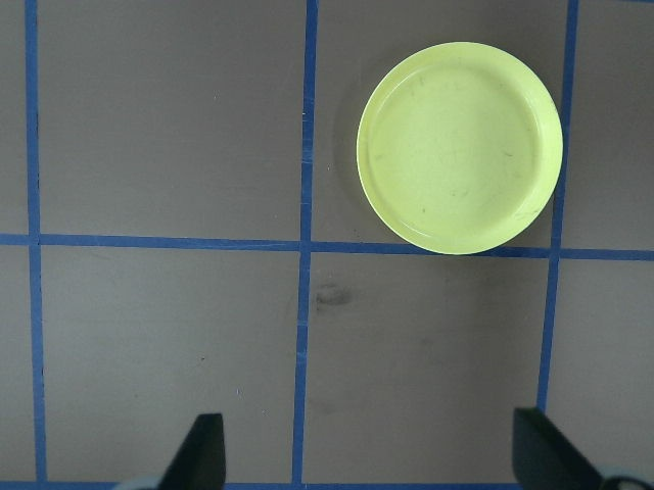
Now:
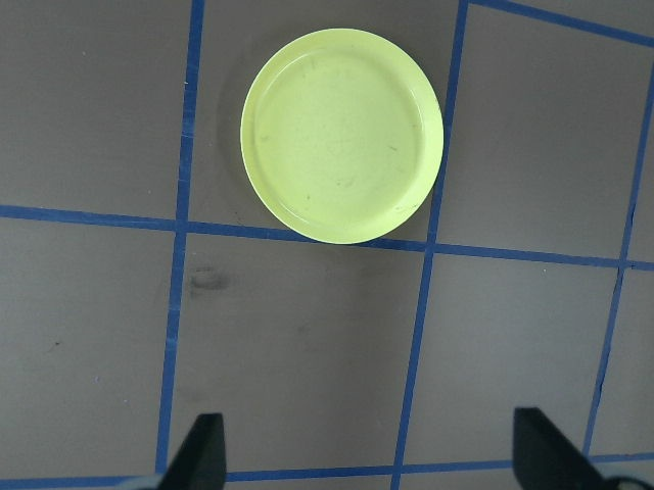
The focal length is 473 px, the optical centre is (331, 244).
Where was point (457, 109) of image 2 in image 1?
[574, 108]
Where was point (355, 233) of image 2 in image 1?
[474, 242]
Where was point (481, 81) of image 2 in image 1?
[599, 75]
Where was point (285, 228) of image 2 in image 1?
[403, 242]
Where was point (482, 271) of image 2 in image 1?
[615, 275]
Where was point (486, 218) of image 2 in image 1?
[616, 219]
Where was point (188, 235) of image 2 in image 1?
[312, 254]
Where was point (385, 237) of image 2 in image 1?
[506, 245]
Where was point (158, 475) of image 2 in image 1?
[295, 483]
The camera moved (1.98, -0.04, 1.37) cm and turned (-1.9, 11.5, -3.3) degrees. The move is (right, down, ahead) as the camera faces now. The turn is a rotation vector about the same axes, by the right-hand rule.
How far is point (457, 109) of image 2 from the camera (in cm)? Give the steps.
Match in image 1: (574, 108)
Lens distortion: small
With the camera's turn undone = (574, 108) rotated by (1.9, -11.5, 3.3) degrees = (473, 113)
Disparity in x = 473 - 457 = 16 px
Pixels from centre = 473 - 331 = 142 px
Depth = (focal length * move right - pixels from centre * move ahead) / disparity = (473 * 1.98 - 142 * 1.37) / 16 = (936.54 - 194.54) / 16 = 742 / 16 = 46.4 cm
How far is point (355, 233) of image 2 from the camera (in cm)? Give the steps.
Match in image 1: (474, 242)
Lens distortion: small
With the camera's turn undone = (474, 242) rotated by (1.9, -11.5, 3.3) degrees = (375, 232)
Disparity in x = 375 - 355 = 20 px
Pixels from centre = 375 - 331 = 44 px
Depth = (focal length * move right - pixels from centre * move ahead) / disparity = (473 * 1.98 - 44 * 1.37) / 20 = (936.54 - 60.28) / 20 = 876.26 / 20 = 43.8 cm
